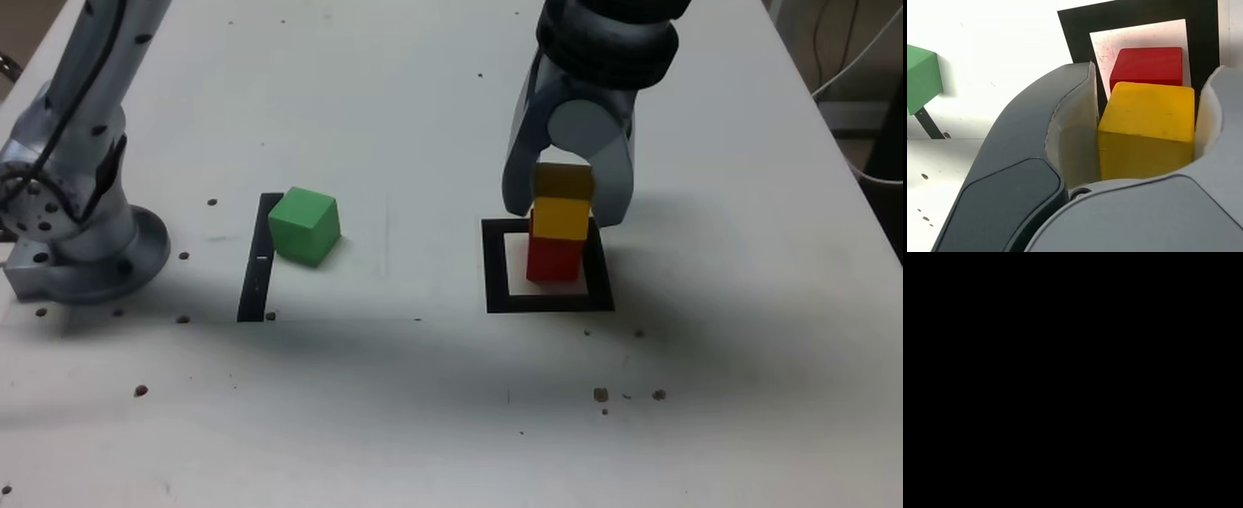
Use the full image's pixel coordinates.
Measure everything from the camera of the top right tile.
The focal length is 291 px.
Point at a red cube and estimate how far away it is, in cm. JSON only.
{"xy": [1147, 65], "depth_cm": 16.9}
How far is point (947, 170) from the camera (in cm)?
33.8
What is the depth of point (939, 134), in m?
0.301
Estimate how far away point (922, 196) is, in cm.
39.4
